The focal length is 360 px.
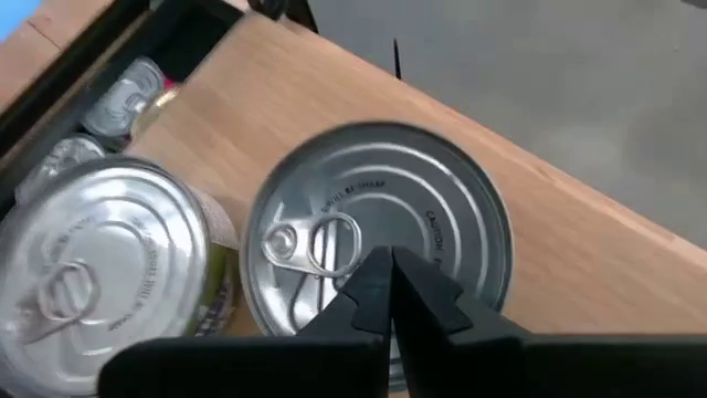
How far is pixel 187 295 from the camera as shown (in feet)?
0.394

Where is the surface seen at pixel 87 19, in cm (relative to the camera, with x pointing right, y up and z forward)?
(-31.5, 20.9, 41.2)

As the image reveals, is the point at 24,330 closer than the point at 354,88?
Yes

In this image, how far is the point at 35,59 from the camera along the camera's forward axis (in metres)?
0.410

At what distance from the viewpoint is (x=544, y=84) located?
118.8 cm

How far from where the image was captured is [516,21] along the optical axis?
127.7cm

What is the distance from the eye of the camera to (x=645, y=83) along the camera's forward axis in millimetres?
1130

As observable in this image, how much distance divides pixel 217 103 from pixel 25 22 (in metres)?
0.449

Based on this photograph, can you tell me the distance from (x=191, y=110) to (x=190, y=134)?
0.046ft

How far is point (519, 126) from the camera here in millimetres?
1158

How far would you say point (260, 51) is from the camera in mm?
186

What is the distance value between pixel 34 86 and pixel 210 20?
0.675 feet

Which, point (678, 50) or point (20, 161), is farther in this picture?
point (678, 50)

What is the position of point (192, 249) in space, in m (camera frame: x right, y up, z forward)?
(-0.058, -0.017, 0.124)

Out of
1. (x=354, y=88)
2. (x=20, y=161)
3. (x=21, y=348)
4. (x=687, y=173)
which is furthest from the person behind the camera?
(x=687, y=173)

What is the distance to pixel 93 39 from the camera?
0.388m

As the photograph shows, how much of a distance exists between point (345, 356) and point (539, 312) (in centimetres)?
12.3
